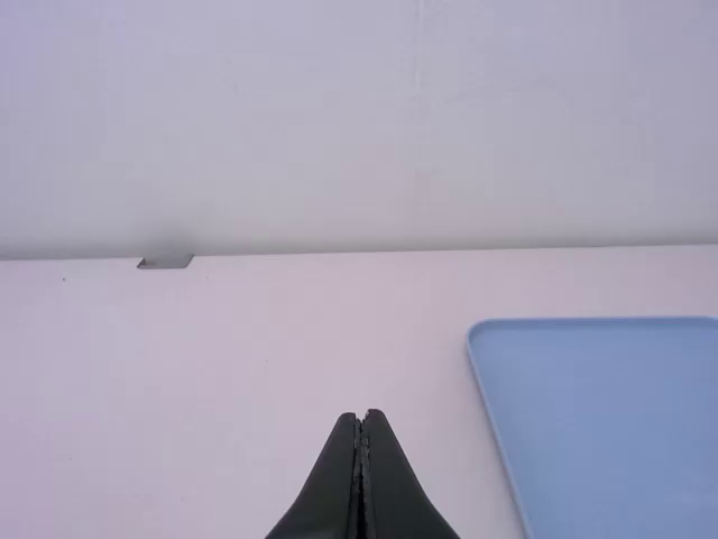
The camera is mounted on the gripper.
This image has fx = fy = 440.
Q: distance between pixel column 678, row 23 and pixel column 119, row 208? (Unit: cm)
69.3 centimeters
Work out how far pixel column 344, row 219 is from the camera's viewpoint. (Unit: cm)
58.2 centimeters
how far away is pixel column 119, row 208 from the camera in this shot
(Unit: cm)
56.7 centimeters
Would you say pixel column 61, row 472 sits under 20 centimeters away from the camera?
No
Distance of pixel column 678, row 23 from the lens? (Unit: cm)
47.7 centimeters
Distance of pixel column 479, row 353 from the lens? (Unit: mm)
401 millimeters
